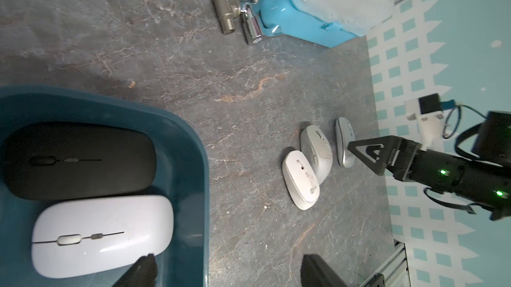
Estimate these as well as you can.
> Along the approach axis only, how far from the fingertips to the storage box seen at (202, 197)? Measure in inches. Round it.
In the pointing direction, the distance still to close between the jaws and the storage box seen at (202, 197) is 4 in.
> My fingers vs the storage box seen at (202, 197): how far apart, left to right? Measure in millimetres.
To line the gripper up with the storage box seen at (202, 197), it needs to move 21 mm left.
